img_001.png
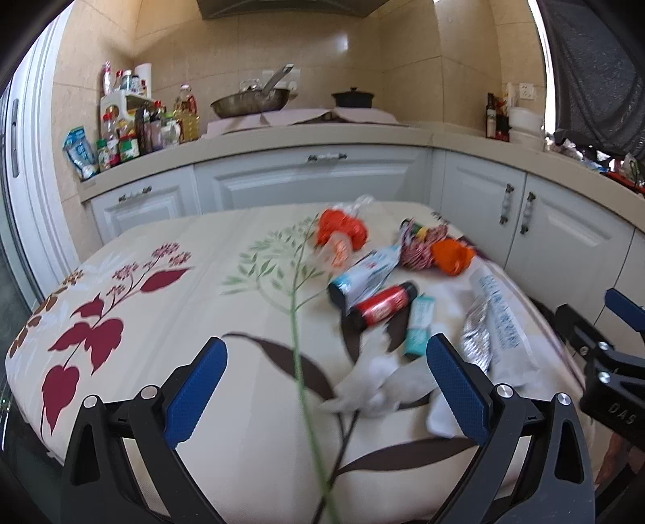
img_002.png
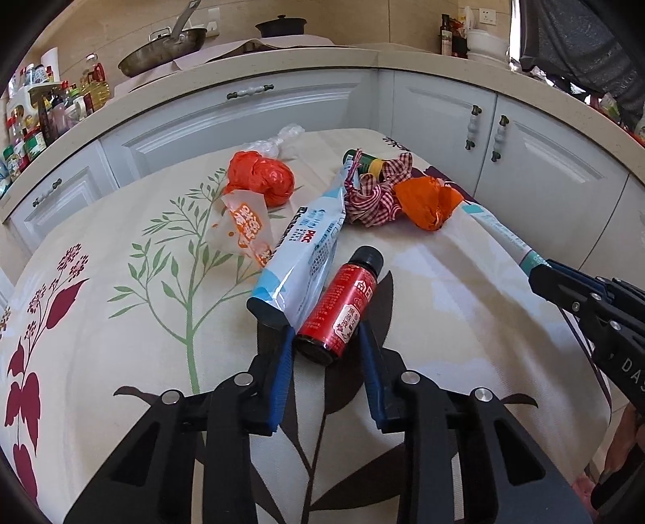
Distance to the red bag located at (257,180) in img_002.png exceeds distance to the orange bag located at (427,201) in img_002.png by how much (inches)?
0.9 inches

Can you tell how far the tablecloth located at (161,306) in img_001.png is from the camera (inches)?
9.0 inches

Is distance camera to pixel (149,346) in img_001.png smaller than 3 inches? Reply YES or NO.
NO

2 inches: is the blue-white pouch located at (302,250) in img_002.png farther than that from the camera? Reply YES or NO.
YES

